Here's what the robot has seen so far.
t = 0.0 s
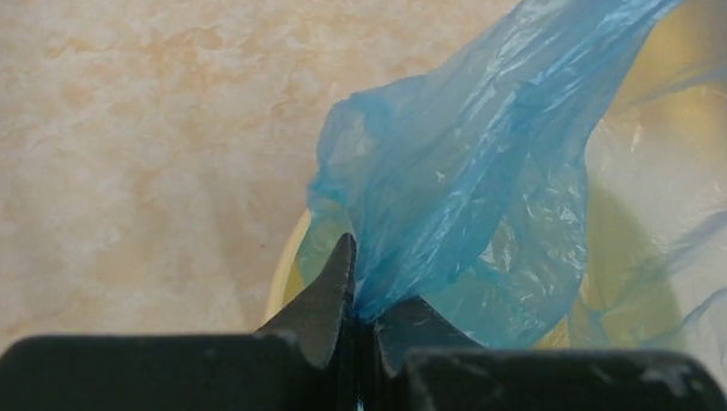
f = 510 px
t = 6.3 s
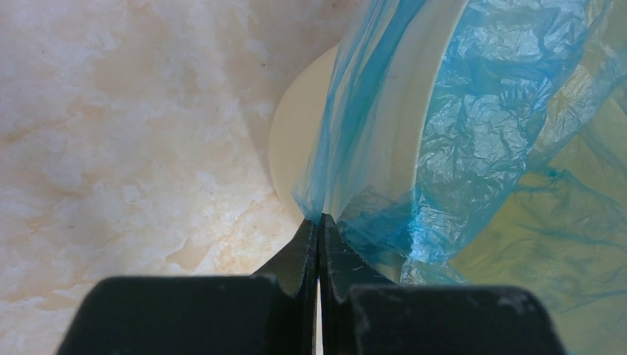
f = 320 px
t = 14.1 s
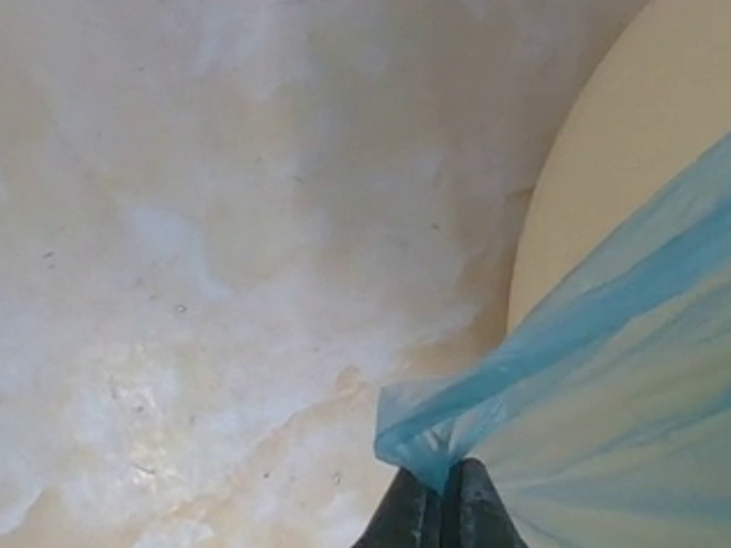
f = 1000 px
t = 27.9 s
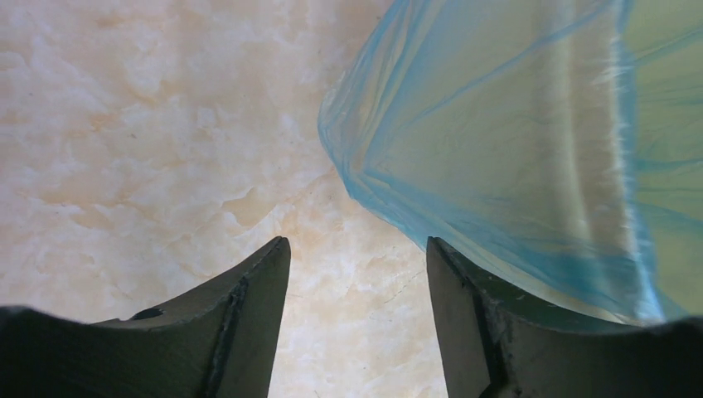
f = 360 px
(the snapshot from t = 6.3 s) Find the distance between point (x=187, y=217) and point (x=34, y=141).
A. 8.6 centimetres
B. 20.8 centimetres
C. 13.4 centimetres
C. 13.4 centimetres
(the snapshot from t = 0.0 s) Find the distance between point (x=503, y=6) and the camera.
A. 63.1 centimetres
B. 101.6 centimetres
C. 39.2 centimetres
A. 63.1 centimetres
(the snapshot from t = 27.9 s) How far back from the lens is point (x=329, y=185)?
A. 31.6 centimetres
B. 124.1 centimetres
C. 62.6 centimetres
A. 31.6 centimetres
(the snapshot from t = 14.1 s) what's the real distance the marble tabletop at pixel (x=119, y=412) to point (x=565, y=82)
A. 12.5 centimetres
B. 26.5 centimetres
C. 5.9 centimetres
A. 12.5 centimetres
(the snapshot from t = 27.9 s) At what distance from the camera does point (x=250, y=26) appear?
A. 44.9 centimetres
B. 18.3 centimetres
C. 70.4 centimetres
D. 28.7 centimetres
D. 28.7 centimetres
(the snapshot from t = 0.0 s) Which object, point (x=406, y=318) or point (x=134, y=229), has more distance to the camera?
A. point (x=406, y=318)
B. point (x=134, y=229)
B. point (x=134, y=229)
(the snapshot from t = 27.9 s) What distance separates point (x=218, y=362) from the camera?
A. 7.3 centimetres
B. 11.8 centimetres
A. 7.3 centimetres
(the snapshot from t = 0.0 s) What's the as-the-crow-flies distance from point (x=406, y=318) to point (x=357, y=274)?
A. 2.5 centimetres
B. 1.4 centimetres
A. 2.5 centimetres
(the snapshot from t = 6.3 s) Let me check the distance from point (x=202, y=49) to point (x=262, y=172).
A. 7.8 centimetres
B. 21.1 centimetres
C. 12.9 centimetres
C. 12.9 centimetres
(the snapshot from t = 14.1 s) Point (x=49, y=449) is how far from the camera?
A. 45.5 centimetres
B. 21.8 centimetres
B. 21.8 centimetres
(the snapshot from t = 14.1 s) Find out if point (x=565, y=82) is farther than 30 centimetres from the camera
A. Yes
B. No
B. No
